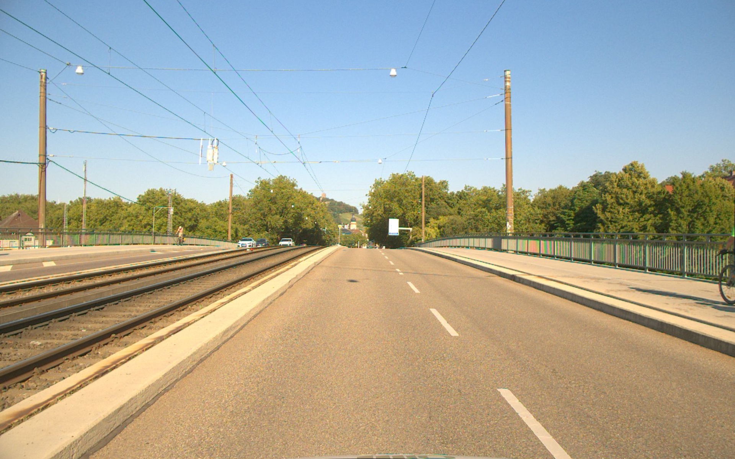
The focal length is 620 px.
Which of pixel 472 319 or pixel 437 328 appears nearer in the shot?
pixel 437 328

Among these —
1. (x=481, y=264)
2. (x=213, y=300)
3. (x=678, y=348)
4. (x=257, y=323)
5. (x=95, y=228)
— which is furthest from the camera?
(x=95, y=228)

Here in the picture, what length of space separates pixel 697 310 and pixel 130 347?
876cm

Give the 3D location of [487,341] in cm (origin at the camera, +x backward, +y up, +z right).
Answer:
(-842, -150, 156)

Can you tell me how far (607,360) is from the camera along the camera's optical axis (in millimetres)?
7246

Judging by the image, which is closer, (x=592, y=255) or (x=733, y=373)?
(x=733, y=373)

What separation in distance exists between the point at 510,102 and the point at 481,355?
35068mm

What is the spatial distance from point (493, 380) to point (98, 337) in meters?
4.69

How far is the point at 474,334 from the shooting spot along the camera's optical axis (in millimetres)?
8926

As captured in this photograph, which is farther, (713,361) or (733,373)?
(713,361)

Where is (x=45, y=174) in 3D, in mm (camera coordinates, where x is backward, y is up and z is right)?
(-40867, 3243, -21684)

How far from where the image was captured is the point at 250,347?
7.86 meters

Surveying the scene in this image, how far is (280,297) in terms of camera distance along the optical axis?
43.4 ft

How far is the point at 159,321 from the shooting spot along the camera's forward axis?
942 centimetres

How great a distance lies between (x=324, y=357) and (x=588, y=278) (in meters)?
11.2

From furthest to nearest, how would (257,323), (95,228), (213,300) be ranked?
(95,228) → (213,300) → (257,323)

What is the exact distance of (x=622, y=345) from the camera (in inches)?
319

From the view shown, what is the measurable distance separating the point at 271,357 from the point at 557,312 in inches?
241

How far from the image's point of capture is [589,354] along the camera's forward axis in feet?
24.8

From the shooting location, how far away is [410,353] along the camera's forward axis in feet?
24.7

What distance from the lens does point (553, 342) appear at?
27.3 ft

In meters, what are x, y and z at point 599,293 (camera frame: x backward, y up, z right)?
(-13.04, -1.36, 4.78)

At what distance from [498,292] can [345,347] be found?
7785 mm
